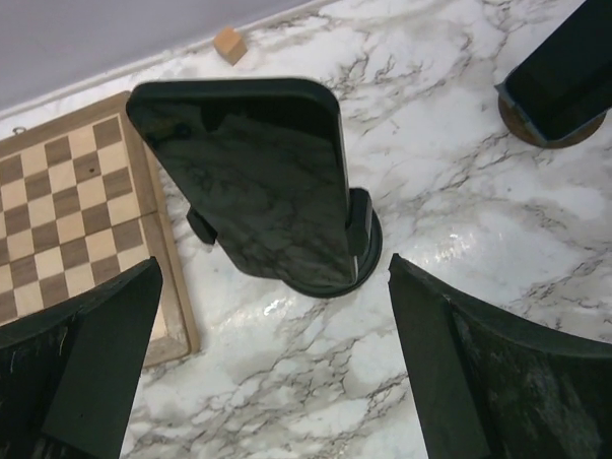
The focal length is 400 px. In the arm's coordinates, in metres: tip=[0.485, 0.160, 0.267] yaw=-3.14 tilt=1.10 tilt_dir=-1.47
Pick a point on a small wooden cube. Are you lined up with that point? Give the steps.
Small wooden cube: pixel (229, 45)
Going straight down, the gripper lands at: (329, 292)
Gap right in the image ~ -0.096 m
Gap up in the image ~ 0.258 m
Image right, in the arm's axes = (cos(yaw), sin(yaw)) = (cos(-3.14), sin(-3.14)) = (-1.000, -0.002)
Image up, in the arm's axes = (-sin(yaw), cos(yaw)) = (0.002, -1.000)
Move = gap right * image right + gap up * image up = -0.096 * (-1.000, -0.002) + 0.258 * (0.002, -1.000) = (0.097, -0.258) m
Goal = tip + move = (0.485, 0.160) + (0.097, -0.258) = (0.582, -0.098) m
Length of the move = sqrt(0.097**2 + (-0.258)**2) = 0.276 m
Lined up (within 0.02 m)? 0.276 >= 0.02, so no
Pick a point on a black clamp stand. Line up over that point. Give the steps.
Black clamp stand: pixel (362, 230)
Going straight down, the gripper lands at: (329, 292)
Gap right in the image ~ 0.034 m
Gap up in the image ~ 0.019 m
Image right, in the arm's axes = (cos(yaw), sin(yaw)) = (cos(-3.14), sin(-3.14)) = (-1.000, -0.002)
Image up, in the arm's axes = (-sin(yaw), cos(yaw)) = (0.002, -1.000)
Move = gap right * image right + gap up * image up = 0.034 * (-1.000, -0.002) + 0.019 * (0.002, -1.000) = (-0.034, -0.019) m
Goal = tip + move = (0.485, 0.160) + (-0.034, -0.019) = (0.451, 0.141) m
Length of the move = sqrt((-0.034)**2 + (-0.019)**2) = 0.039 m
Lined up before the move (within 0.02 m)? 0.039 >= 0.02, so no
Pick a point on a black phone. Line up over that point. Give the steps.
Black phone: pixel (250, 148)
Going straight down, the gripper lands at: (329, 292)
Gap right in the image ~ -0.001 m
Gap up in the image ~ 0.038 m
Image right, in the arm's axes = (cos(yaw), sin(yaw)) = (cos(-3.14), sin(-3.14)) = (-1.000, -0.002)
Image up, in the arm's axes = (-sin(yaw), cos(yaw)) = (0.002, -1.000)
Move = gap right * image right + gap up * image up = -0.001 * (-1.000, -0.002) + 0.038 * (0.002, -1.000) = (0.001, -0.038) m
Goal = tip + move = (0.485, 0.160) + (0.001, -0.038) = (0.486, 0.122) m
Length of the move = sqrt(0.001**2 + (-0.038)**2) = 0.038 m
Lined up before the move (within 0.02 m)? 0.038 >= 0.02, so no
